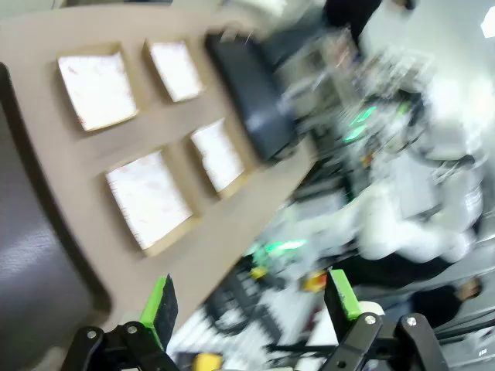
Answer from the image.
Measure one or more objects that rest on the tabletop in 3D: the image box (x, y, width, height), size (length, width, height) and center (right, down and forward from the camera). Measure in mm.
- small cardboard box: [186, 119, 65, 79], [154, 133, 20], [-53, -58, 587] mm

